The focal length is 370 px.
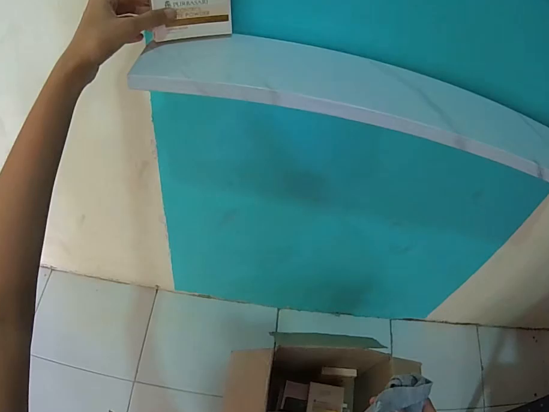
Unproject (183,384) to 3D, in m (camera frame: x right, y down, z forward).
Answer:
(-0.193, 0.390, 0.725)

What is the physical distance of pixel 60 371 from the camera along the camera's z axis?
66.4 cm

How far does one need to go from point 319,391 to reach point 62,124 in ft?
2.210

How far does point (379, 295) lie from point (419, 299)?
0.361 feet

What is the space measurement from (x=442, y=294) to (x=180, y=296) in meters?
0.644

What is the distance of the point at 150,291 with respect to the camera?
33.57 inches

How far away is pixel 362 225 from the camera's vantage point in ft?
2.103

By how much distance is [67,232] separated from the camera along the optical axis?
70.9 centimetres

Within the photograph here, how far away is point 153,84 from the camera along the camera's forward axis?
11.60 inches

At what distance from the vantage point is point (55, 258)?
0.786 m

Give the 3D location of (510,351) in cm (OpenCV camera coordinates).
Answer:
(72.7, 40.0, 87.8)

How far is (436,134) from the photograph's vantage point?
0.328 m

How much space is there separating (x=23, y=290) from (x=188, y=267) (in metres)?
0.564

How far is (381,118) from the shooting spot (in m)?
0.324

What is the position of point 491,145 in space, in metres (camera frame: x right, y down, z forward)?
(0.228, -0.067, 0.336)

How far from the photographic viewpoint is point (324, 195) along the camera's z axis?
0.585m
